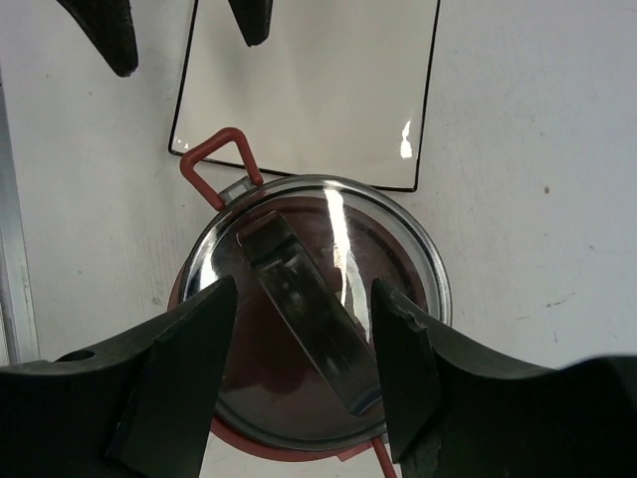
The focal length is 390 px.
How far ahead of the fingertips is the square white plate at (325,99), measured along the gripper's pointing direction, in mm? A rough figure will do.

244 millimetres

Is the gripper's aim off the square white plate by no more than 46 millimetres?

no

